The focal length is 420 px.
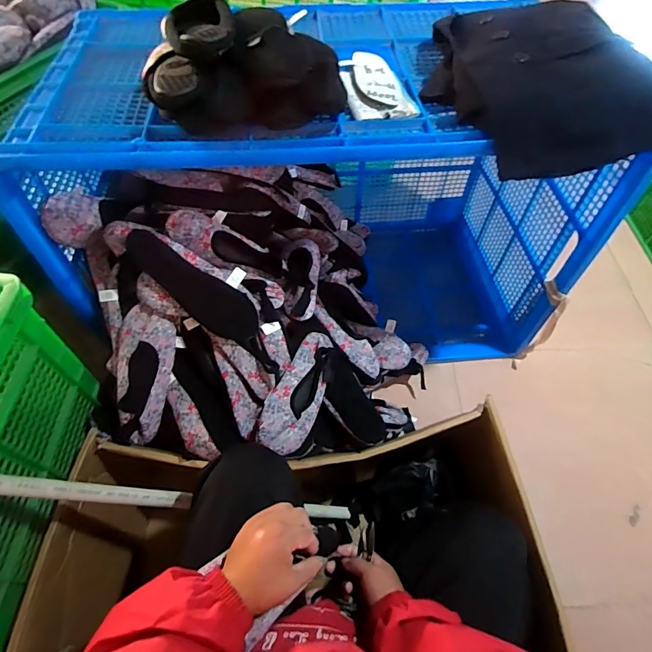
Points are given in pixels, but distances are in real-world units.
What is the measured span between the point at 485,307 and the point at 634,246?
0.535m

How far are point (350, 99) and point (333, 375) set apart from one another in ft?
1.587

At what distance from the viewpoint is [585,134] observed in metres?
0.596

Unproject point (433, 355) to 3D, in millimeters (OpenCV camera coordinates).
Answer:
(279, 76, 1096)

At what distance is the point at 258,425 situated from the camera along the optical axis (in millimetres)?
737

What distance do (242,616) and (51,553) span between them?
15.85 inches

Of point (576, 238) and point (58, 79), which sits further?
point (576, 238)

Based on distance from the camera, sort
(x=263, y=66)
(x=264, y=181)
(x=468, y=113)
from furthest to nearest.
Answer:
1. (x=264, y=181)
2. (x=468, y=113)
3. (x=263, y=66)

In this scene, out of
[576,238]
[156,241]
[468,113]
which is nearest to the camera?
[468,113]

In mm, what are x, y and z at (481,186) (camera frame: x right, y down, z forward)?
(464, -414, 1259)

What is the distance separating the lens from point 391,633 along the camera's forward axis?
468mm

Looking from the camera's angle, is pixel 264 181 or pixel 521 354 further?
pixel 521 354

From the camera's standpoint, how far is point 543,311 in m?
1.011

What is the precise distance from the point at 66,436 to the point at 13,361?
187 millimetres

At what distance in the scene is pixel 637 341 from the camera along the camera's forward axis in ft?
4.199

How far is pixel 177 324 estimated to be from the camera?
783 millimetres

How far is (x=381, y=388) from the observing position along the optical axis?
43.84 inches

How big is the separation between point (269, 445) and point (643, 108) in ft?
2.489

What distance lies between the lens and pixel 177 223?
77.0 cm

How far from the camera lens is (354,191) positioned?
4.178 ft

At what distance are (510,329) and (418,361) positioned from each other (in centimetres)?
31.1

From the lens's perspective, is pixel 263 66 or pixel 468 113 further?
pixel 468 113

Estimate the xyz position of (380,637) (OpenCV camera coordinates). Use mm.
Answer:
(61, 346, 470)
